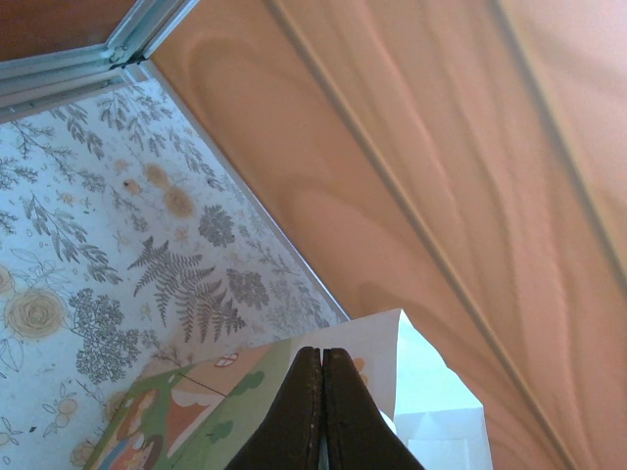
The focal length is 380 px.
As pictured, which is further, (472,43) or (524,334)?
(524,334)

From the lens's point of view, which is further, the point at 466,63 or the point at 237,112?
the point at 237,112

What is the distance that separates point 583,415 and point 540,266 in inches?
12.86

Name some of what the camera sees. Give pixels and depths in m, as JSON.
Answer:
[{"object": "wooden wall", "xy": [441, 147], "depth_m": 0.493}]

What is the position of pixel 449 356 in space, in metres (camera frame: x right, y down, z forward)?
(0.239, 0.218, 0.674)

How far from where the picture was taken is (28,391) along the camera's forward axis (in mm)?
280

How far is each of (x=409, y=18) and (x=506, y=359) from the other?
1.805 ft

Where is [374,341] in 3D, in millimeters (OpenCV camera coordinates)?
(31, 55, 195)

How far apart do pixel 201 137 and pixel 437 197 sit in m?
0.340

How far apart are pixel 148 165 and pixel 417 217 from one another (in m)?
0.365

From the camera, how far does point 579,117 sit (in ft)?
1.405

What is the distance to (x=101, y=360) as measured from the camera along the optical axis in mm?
326

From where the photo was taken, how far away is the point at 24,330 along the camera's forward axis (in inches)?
11.49

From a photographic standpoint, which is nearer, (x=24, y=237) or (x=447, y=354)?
(x=24, y=237)

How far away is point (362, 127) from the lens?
509 mm

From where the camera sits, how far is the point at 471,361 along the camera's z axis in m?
0.669

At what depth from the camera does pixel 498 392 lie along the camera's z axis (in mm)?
687

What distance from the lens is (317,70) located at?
19.13 inches
